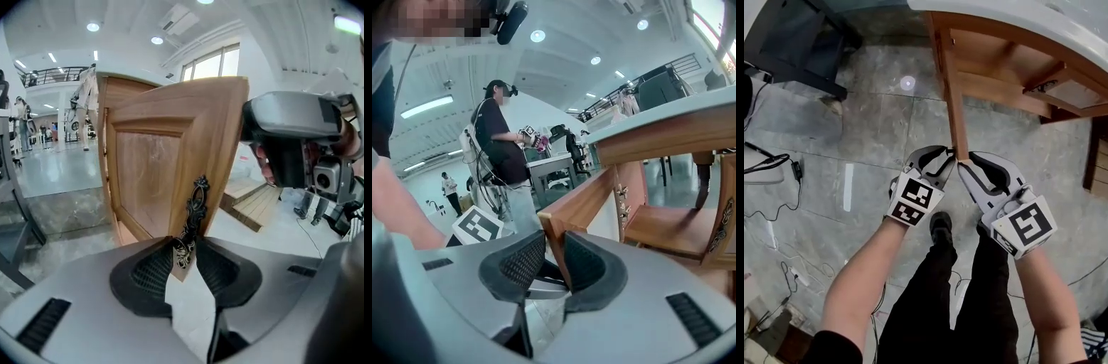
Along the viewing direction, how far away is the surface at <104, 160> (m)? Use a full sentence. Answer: The distance between the lens and the surface at <104, 160> is 0.229 metres.
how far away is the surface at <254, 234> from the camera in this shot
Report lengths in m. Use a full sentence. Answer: The surface at <254, 234> has a depth from the camera of 0.815 metres.
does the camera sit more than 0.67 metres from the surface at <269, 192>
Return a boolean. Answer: True
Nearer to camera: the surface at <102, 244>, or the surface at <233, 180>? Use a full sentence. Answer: Depth-wise, of the surface at <102, 244> and the surface at <233, 180>, the nearer is the surface at <102, 244>.
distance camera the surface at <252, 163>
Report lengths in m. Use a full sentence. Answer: The z-distance from the camera to the surface at <252, 163> is 1.946 metres.
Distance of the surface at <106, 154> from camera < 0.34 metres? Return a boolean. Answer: True
